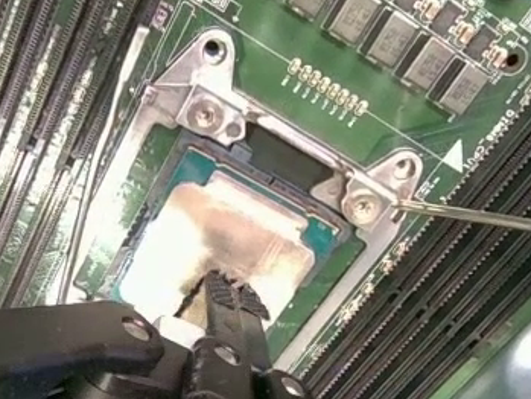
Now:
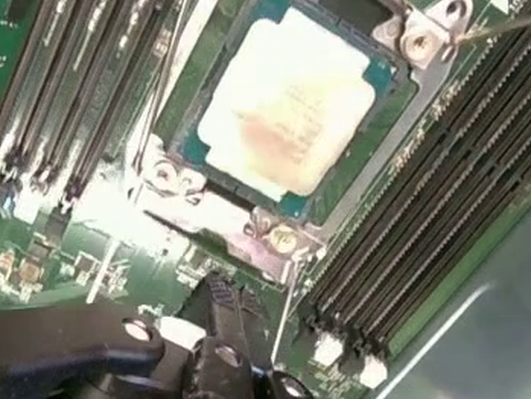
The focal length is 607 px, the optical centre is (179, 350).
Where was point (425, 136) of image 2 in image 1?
[374, 290]
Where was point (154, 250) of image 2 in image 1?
hidden
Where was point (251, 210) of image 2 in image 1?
hidden
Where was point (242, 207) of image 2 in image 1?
hidden
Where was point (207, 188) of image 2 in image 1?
hidden
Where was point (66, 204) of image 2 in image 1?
out of view
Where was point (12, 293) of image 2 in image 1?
out of view
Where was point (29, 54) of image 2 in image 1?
out of view
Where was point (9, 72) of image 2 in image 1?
out of view
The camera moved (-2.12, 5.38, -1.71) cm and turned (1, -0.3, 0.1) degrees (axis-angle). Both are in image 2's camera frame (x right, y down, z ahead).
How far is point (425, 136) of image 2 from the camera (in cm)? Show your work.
Same point in image 1: (374, 290)
Lens distortion: small
Corrected for the turn = (374, 290) rotated by (-1, 0.3, -0.1) degrees = (377, 300)
Disparity in y = 300 - 136 = 164 px
Pixels from centre = 300 - 350 = -50 px
Depth = (focal length * move down - pixels from centre * move ahead) / disparity = (607 * 5.38 - (-50) * (-1.71)) / 164 = (3265.66 - 85.5) / 164 = 3180.16 / 164 = 19.4 cm
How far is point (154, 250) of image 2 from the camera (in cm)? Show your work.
Same point in image 1: hidden, so can't triangulate
Depth by eye ~ 21.6 cm
